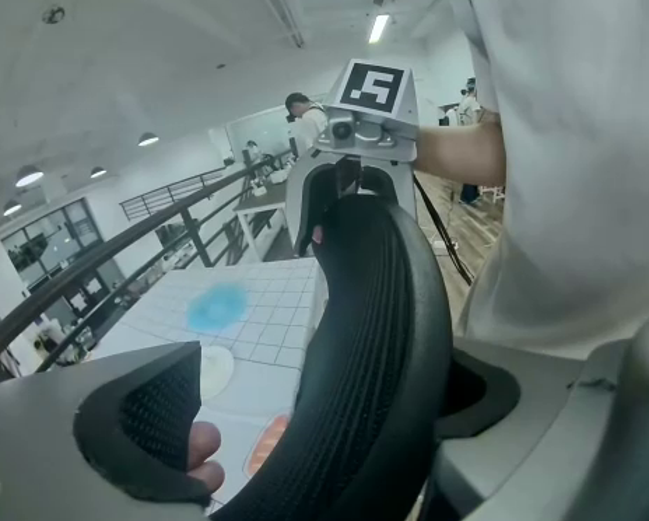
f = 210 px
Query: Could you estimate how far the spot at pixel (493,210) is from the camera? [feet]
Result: 7.4 feet
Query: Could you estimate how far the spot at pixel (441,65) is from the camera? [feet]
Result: 10.0 feet
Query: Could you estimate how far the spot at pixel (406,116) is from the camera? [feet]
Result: 0.5 feet
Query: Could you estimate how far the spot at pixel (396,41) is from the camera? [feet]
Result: 10.3 feet
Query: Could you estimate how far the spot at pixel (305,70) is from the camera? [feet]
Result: 12.0 feet
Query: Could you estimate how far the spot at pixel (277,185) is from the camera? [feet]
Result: 7.0 feet
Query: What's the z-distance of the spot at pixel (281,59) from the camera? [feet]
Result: 11.3 feet
